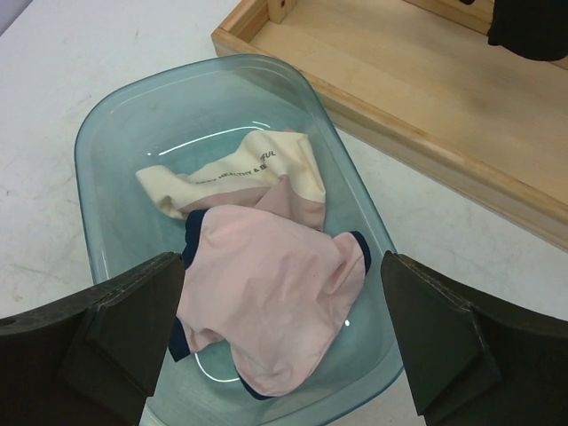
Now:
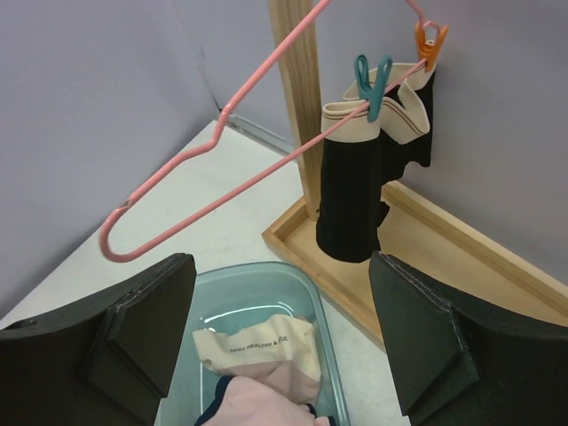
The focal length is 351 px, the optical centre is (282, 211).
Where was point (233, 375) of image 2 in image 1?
[208, 207]
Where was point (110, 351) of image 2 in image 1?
on the gripper
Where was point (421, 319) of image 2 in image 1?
on the gripper
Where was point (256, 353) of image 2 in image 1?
[234, 181]
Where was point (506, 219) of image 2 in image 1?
out of view
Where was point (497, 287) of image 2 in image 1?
[519, 66]
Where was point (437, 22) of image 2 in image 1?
out of view
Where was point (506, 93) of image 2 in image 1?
out of view
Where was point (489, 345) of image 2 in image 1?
on the gripper
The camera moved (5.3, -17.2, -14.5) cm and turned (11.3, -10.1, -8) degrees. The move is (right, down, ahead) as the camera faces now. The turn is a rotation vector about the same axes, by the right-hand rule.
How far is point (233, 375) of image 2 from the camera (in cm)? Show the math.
In image 1: (208, 207)
Lens distortion: small
With the camera's turn undone = (208, 207) rotated by (-11.3, 10.1, 8) degrees = (267, 270)
Shift in y = 270 − 375 = -105 px
Pixels from centre = 270 − 211 = 59 px
Depth = (focal length × move down − pixels from centre × move ahead) ÷ shift = (351 × (-17.2) − 59 × (-14.5)) ÷ (-105) = (-6037.2 − (-855.5)) ÷ (-105) = -5181.7 ÷ (-105) = 49.3 cm
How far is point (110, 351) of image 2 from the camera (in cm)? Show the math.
In image 1: it moves with the camera, so can't triangulate
Estimated depth ≈ 7.8 cm
